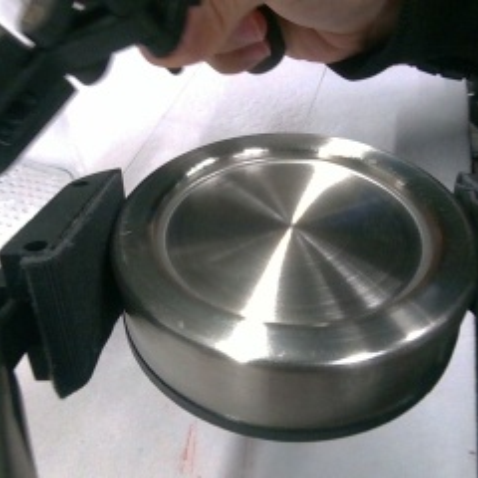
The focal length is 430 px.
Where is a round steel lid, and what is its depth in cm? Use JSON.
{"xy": [293, 257], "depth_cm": 8.7}
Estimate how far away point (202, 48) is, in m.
0.142
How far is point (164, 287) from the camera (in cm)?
7.9
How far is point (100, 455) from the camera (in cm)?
16.3
